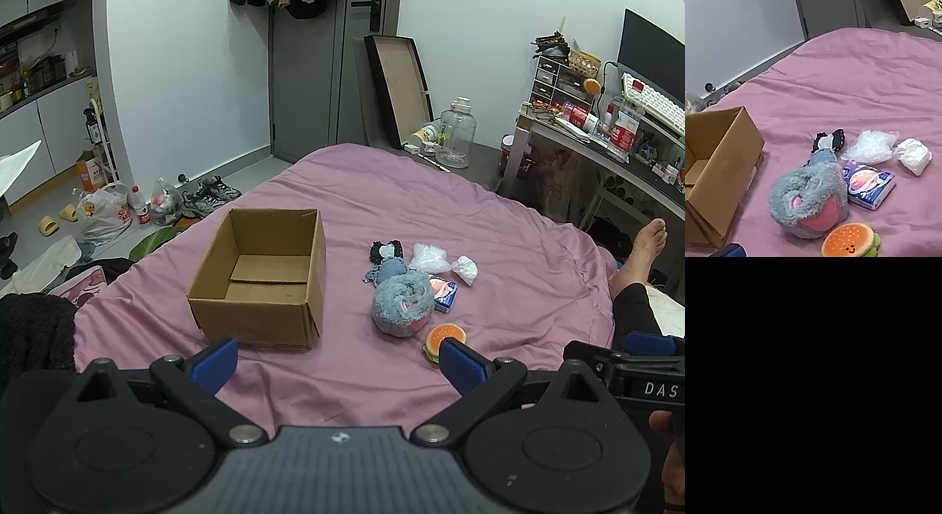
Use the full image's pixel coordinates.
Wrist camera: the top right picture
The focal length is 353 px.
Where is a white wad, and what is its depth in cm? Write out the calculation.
Position in the image: (913, 155)
Edge pixels: (899, 143), (926, 165)
Size in pixels = sqrt((926 - 899)**2 + (165 - 143)**2) = 35 px
Physical size ~ 4.5 cm
Distance = focal length * physical size / size in pixels = 353 * 4.5 / 35 = 45.4 cm
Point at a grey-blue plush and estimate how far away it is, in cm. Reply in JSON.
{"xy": [808, 202], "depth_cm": 37.7}
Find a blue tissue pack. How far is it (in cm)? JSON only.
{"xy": [871, 186], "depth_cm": 43.5}
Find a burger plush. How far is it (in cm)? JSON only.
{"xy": [850, 247], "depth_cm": 35.9}
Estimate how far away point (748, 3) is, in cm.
161.0
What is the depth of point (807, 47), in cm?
86.6
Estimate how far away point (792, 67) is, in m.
0.799
